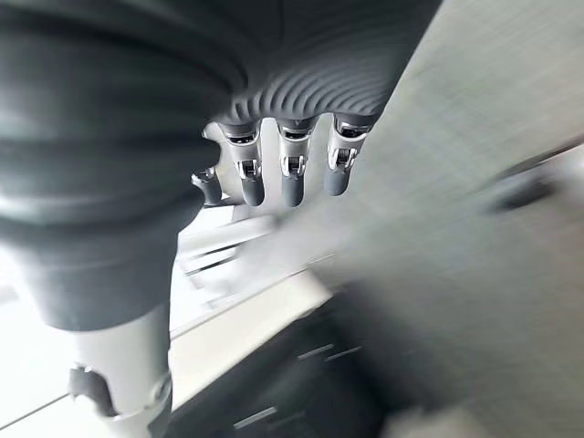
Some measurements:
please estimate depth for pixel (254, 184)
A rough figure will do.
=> approximately 18 cm
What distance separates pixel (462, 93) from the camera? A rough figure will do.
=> approximately 53 cm
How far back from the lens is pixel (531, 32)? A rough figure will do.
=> approximately 46 cm
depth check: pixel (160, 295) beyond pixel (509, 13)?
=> no
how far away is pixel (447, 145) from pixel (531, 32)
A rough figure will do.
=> approximately 21 cm
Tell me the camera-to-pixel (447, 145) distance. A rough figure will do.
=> approximately 56 cm
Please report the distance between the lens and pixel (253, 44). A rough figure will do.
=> approximately 6 cm
